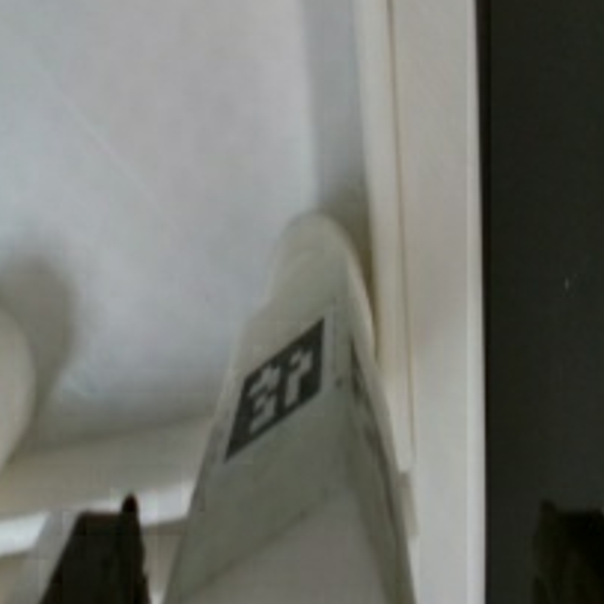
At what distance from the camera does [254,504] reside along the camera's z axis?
7.2 cm

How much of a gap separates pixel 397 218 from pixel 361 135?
29 mm

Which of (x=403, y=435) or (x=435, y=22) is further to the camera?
(x=403, y=435)

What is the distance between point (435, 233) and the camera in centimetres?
13.0

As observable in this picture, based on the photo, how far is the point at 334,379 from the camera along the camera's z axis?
8.7 centimetres

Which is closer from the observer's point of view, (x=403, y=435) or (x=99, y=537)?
(x=99, y=537)

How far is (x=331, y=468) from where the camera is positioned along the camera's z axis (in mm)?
71

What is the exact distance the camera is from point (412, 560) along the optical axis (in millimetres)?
149

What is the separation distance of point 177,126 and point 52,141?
0.041 m

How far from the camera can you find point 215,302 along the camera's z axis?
0.163 m

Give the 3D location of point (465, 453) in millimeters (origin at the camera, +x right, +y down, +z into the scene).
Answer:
(49, 26, 142)

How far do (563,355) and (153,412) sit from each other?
147 mm

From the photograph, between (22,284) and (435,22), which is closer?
(435,22)

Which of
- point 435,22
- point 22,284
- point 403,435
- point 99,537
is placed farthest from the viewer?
point 22,284

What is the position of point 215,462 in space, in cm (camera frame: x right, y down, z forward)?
(-1.6, 1.6, 8.5)

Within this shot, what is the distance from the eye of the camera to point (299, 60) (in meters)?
0.149

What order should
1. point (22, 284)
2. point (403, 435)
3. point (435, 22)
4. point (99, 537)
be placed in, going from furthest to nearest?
1. point (22, 284)
2. point (403, 435)
3. point (435, 22)
4. point (99, 537)

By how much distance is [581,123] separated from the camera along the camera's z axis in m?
0.153

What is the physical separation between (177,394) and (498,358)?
4.52 inches

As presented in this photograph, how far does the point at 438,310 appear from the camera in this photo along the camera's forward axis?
134 mm

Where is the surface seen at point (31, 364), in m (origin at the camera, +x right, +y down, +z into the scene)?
(-0.096, 0.012, 0.168)
